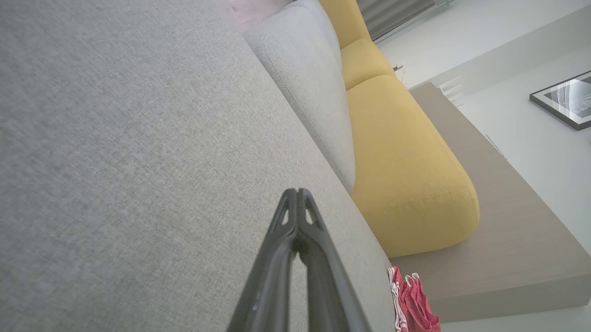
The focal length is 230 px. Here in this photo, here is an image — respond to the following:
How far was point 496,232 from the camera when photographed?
75.5cm

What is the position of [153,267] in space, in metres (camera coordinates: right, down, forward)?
(-0.078, 0.050, 0.122)

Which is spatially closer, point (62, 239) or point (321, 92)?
point (62, 239)

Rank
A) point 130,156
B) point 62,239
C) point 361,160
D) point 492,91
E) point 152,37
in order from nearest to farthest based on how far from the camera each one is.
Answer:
point 62,239 < point 130,156 < point 152,37 < point 361,160 < point 492,91

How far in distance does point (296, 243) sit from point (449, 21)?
3144mm

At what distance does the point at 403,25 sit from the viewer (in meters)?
2.946

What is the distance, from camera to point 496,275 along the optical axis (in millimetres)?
677

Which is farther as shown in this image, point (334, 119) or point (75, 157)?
point (334, 119)

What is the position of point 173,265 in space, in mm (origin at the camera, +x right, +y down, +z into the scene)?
(-71, 52, 130)

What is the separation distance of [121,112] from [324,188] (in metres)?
0.282

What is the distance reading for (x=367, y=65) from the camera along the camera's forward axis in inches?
65.88

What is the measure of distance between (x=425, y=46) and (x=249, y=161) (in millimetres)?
2599

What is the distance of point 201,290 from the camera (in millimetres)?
139

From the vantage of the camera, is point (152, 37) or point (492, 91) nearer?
point (152, 37)

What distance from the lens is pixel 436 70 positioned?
1.702 m

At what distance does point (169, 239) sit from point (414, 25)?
3.593 m

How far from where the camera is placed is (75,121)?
111 millimetres

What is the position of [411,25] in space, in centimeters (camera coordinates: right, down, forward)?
(146.3, -190.2, 276.8)

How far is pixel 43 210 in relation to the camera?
3.63 inches

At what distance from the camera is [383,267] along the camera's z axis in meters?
0.528

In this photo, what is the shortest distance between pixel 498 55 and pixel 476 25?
596mm

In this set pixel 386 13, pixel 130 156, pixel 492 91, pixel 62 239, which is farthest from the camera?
pixel 386 13

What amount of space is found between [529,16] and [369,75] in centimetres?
128.8
